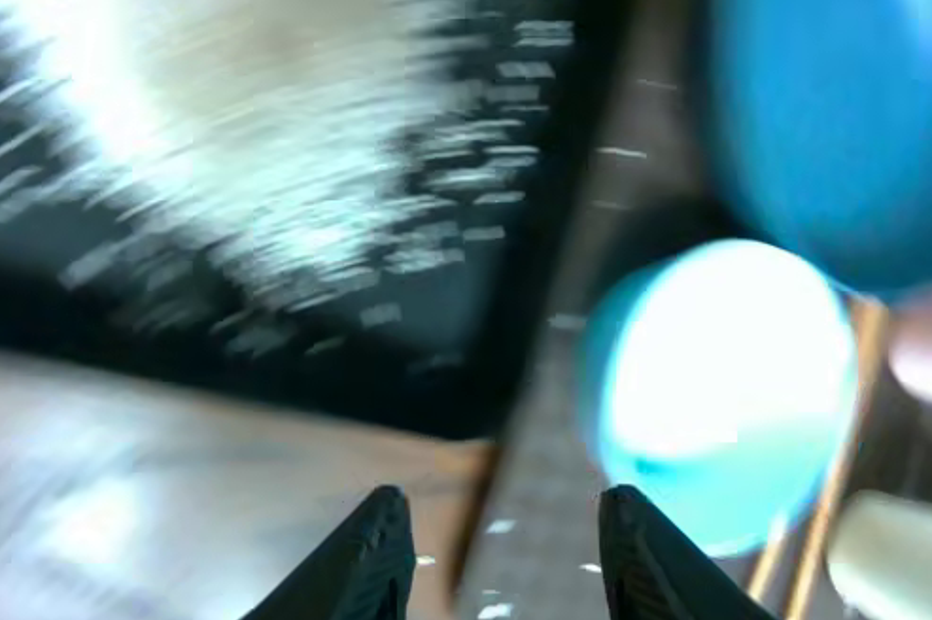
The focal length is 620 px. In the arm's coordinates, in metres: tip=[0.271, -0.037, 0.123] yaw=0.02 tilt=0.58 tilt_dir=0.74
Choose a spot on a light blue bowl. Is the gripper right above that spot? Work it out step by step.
Light blue bowl: at (732, 490)
Spot straight below the gripper: (327, 366)
Offset right in the image ≈ 0.163 m
Offset up in the image ≈ -0.060 m
Image right, in the arm's axes = (cos(yaw), sin(yaw)) = (cos(0.02), sin(0.02)) = (1.000, 0.020)
Image up, in the arm's axes = (-sin(yaw), cos(yaw)) = (-0.020, 1.000)
Move = offset right × image right + offset up × image up = 0.163 × (1.000, 0.020) + (-0.060) × (-0.020, 1.000) = (0.164, -0.057) m
New position = tip + move = (0.271, -0.037) + (0.164, -0.057) = (0.435, -0.094) m
Distance to move = √(0.164² + (-0.057)²) = 0.174 m
Lined up (within 0.02 m)? 0.174 ≥ 0.02, so no
